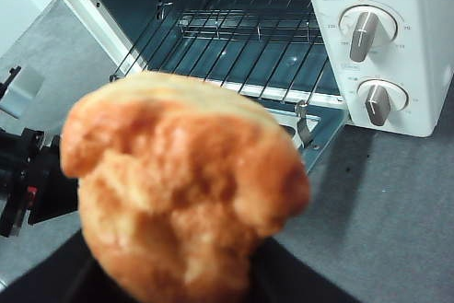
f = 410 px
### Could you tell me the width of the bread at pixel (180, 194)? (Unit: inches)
Around 1.8 inches

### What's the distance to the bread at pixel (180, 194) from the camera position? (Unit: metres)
Around 0.075 metres

